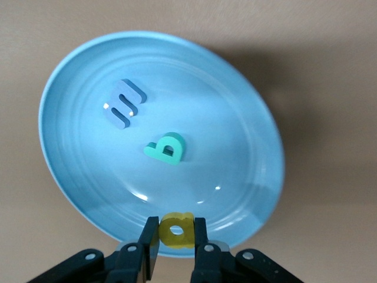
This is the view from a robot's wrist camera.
Please compare the blue plate seen at (88, 177) and point (105, 75) and say which is nearer to the camera.
Point (105, 75), I think.
Now determine: point (185, 49) or point (275, 266), which is farther from the camera?
I'd go with point (185, 49).
What's the depth to point (257, 236)? Round it.
About 22cm from the camera.
Can you tell how far point (107, 250) is from the camera? Round it.
Estimated at 28cm.
